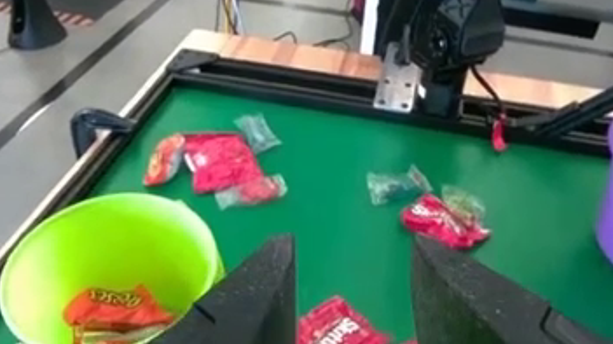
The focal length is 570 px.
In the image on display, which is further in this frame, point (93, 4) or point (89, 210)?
point (93, 4)

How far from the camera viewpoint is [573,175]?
678 mm

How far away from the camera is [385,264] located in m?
0.56

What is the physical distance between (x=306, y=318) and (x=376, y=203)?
0.17 m

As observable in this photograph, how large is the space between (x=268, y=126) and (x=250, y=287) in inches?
25.71

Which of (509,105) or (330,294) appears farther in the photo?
(509,105)

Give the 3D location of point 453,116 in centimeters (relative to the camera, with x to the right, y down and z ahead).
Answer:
(19.0, -7.3, 73.6)

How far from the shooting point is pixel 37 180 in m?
1.91

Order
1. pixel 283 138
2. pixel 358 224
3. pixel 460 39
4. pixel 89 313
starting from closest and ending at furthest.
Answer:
pixel 89 313 → pixel 358 224 → pixel 460 39 → pixel 283 138

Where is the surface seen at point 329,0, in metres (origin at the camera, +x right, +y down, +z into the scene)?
(0.130, -0.986, 3.247)

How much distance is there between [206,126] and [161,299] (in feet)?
0.95

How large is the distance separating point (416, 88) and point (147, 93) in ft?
1.20

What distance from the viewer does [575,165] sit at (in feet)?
2.28

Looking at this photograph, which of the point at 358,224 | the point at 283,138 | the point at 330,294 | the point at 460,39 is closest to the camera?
the point at 330,294

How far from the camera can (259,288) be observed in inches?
3.18

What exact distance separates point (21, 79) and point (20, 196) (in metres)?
0.78

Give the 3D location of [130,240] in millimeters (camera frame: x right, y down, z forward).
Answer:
(-145, 56, 467)

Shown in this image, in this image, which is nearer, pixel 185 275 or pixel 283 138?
pixel 185 275

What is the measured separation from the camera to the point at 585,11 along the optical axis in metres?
0.93

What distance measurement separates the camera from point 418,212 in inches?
23.79

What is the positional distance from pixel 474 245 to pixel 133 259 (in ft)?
1.09

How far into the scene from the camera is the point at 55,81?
7.856 ft

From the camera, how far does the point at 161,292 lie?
19.22 inches
